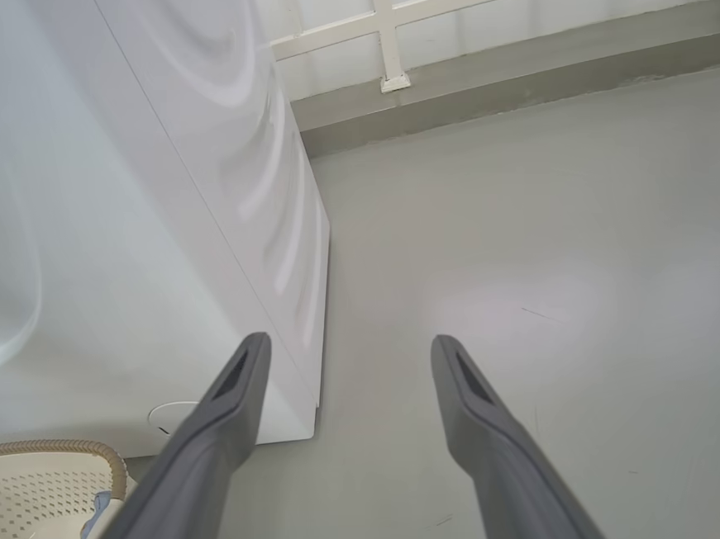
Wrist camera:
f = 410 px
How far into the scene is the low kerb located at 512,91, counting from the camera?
913 mm.
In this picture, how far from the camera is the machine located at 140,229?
250 mm.
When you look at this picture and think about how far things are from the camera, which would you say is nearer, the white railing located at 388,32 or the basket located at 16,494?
The basket.
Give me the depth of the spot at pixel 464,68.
1012 mm.
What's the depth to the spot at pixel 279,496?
424 mm.
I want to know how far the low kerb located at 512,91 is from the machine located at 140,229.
888 mm.
